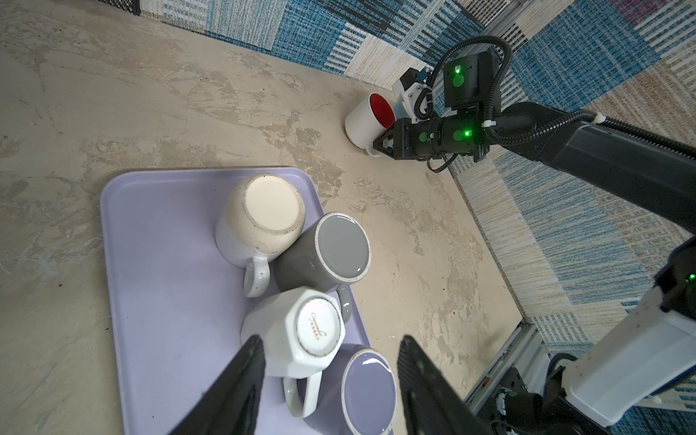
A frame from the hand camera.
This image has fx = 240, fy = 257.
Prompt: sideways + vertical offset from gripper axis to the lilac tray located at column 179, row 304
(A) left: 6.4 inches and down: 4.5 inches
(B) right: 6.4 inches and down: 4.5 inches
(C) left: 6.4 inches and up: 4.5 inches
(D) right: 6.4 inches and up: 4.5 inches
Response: (A) left: 6.4 inches and down: 4.5 inches

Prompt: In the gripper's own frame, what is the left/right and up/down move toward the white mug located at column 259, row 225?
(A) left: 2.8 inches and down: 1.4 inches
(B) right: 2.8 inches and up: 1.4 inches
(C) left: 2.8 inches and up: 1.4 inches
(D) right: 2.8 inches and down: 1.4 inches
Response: (A) left: 2.8 inches and down: 1.4 inches

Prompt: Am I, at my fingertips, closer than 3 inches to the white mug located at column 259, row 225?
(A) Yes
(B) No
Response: (B) No

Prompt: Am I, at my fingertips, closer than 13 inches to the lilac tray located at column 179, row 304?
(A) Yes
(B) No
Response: (A) Yes

